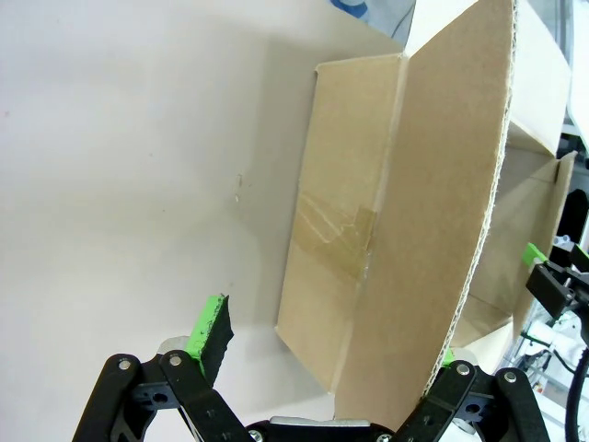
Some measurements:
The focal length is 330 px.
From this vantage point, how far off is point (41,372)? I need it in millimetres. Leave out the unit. 214
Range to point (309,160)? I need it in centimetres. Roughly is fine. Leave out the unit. 27
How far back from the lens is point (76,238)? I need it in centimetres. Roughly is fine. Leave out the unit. 21
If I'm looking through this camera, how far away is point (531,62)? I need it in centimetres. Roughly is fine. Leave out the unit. 25
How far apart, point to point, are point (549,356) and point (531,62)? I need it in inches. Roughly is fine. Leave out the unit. 107
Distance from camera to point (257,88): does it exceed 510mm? Nope.
